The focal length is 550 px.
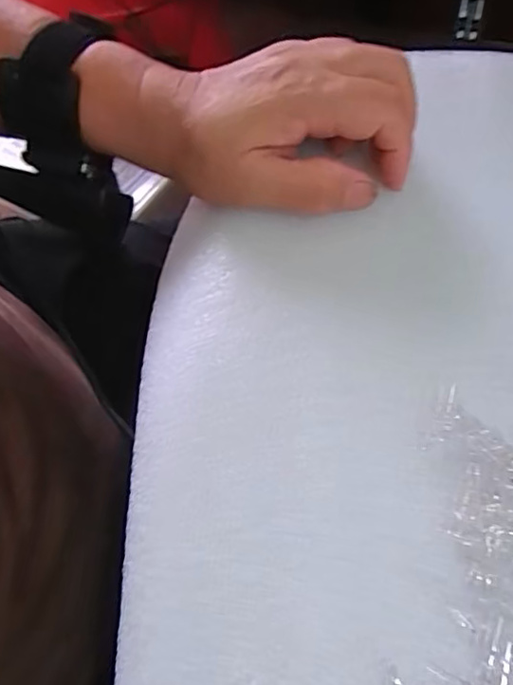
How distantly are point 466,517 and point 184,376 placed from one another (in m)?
0.13

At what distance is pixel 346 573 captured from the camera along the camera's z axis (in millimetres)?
195

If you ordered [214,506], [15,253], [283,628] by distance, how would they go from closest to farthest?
[283,628], [214,506], [15,253]

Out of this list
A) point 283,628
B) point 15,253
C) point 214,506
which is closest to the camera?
point 283,628

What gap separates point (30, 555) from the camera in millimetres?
252

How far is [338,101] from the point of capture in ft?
0.81

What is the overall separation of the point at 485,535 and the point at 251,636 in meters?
0.09

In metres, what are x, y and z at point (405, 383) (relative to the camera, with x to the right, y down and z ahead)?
(0.066, 0.021, 0.229)

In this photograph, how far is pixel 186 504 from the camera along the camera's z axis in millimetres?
208

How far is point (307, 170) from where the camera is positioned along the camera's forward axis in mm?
252

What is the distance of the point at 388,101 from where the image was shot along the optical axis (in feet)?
0.80

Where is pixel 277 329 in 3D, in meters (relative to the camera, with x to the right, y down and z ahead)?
(0.012, -0.002, 0.242)

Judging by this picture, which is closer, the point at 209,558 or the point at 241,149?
the point at 209,558

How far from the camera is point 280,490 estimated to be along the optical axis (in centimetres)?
21.0

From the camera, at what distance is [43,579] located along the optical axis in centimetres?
25.7

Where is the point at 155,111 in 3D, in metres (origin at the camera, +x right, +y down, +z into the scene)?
(-0.043, -0.102, 0.271)

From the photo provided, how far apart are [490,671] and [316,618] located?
0.06 m

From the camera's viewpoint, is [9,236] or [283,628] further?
[9,236]

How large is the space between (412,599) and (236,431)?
0.303 feet

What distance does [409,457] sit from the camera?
0.696 feet

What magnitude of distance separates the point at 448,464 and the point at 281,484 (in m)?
0.07

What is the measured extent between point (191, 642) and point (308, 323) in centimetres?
13.4

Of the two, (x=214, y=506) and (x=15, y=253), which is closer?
(x=214, y=506)
